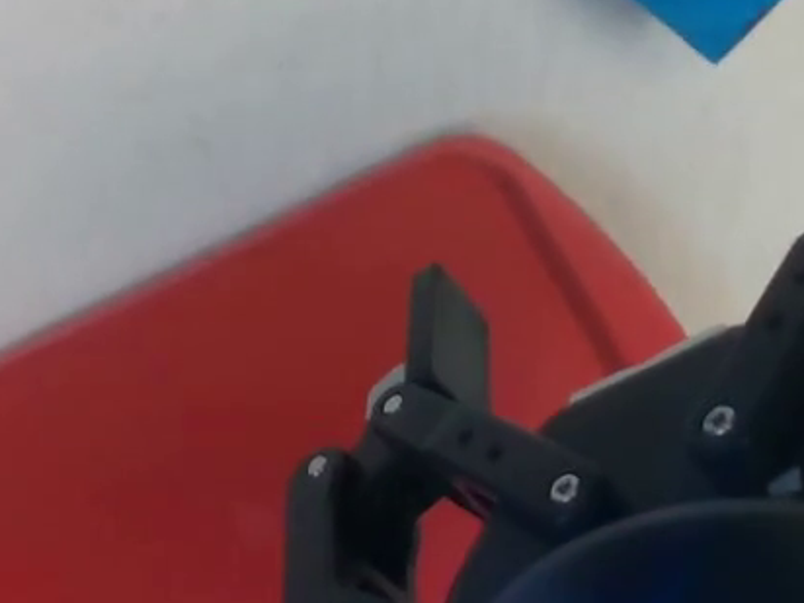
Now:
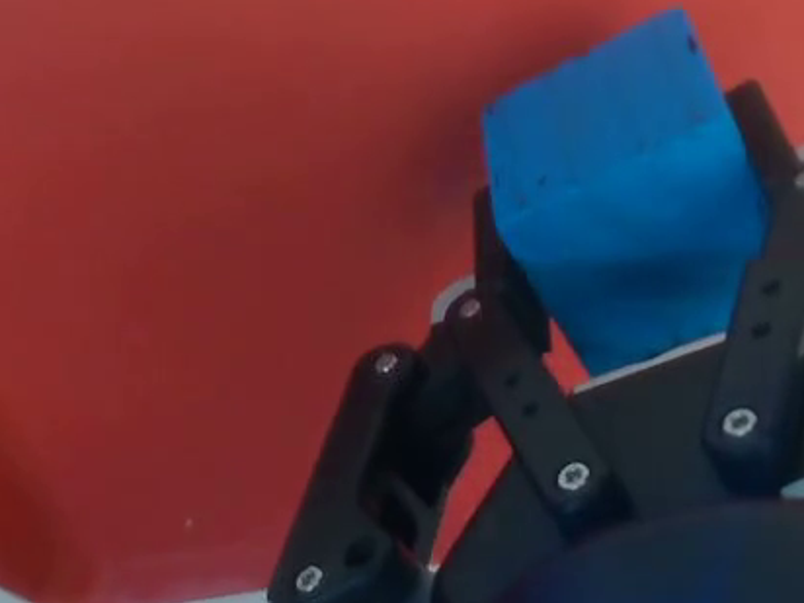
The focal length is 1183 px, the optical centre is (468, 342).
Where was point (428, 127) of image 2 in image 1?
[202, 483]
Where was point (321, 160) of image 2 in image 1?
[145, 516]
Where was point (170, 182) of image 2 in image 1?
[60, 550]
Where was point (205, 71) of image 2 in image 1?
[54, 490]
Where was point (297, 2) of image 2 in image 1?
[91, 443]
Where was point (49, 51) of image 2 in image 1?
out of view
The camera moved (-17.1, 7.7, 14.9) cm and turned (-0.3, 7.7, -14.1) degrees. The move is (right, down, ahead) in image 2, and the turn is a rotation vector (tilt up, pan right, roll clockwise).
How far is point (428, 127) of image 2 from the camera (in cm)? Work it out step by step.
Match in image 1: (202, 483)
Lens distortion: small
With the camera's turn undone = (202, 483) rotated by (0.3, -7.7, 14.1) degrees = (3, 391)
Parallax in x = 3 - 428 = -425 px
Pixels from centre = 3 - 468 = -465 px
Depth = (focal length * move right - pixels from centre * move ahead) / parallax = (1183 * (-17.1) - (-465) * 14.9) / (-425) = (-20229.3 - (-6928.5)) / (-425) = -13300.8 / (-425) = 31.3 cm
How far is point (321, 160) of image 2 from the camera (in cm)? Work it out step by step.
Match in image 1: (145, 516)
Lens distortion: small
With the camera's turn undone = (145, 516) rotated by (0.3, -7.7, 14.1) degrees = (-66, 410)
Parallax in x = -66 - 321 = -387 px
Pixels from centre = -66 - 468 = -534 px
Depth = (focal length * move right - pixels from centre * move ahead) / parallax = (1183 * (-17.1) - (-534) * 14.9) / (-387) = (-20229.3 - (-7956.6)) / (-387) = -12272.7 / (-387) = 31.7 cm
